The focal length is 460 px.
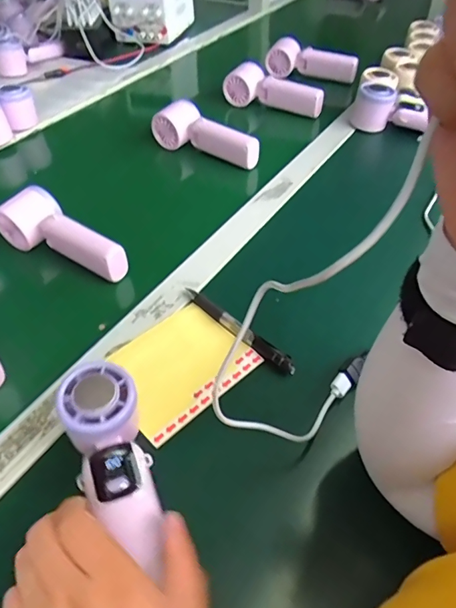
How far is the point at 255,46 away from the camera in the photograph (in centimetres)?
128.6

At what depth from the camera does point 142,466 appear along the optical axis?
0.316 metres

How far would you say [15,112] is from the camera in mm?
714

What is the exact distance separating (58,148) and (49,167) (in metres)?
0.037

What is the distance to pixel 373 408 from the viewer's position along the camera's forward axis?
27.1 cm

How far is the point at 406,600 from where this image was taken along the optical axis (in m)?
0.227

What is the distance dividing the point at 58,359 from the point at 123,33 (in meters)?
0.797

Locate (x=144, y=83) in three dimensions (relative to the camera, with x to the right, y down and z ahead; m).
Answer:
(-0.198, -0.523, 1.089)

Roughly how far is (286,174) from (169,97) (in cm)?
60.9

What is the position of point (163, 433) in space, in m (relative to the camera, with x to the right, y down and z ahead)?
(-0.051, 0.102, 0.364)

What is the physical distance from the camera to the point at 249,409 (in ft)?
1.298

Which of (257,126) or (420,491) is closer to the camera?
(420,491)

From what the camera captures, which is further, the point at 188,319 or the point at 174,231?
the point at 174,231

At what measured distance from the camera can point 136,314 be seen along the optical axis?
0.453m

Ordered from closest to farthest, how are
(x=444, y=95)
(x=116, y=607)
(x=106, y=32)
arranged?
1. (x=444, y=95)
2. (x=116, y=607)
3. (x=106, y=32)

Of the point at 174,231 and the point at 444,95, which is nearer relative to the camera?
the point at 444,95

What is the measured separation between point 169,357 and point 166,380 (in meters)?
0.021

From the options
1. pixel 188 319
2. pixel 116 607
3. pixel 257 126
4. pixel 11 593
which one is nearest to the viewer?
pixel 116 607

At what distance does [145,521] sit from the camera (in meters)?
0.291

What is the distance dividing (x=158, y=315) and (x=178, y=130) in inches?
13.36

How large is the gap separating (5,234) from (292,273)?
375mm

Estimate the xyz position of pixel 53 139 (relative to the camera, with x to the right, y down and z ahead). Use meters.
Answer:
(-0.298, -0.282, 0.787)

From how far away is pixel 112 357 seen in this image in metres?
0.423
